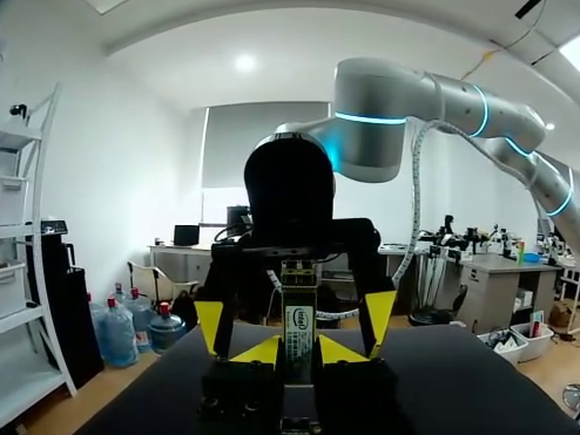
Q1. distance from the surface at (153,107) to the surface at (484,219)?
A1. 4.30 m

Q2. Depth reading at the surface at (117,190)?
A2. 1.95 m

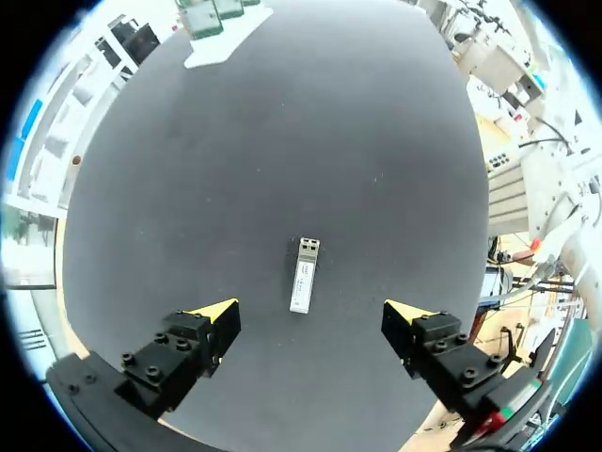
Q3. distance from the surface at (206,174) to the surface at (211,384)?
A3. 0.20 m

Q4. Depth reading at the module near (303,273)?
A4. 0.14 m

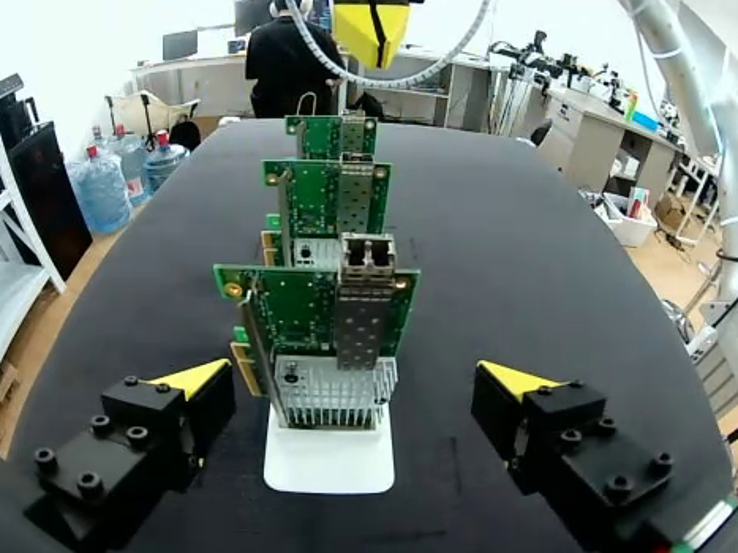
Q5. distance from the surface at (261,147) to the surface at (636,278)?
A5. 0.62 m

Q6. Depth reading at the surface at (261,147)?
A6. 0.51 m

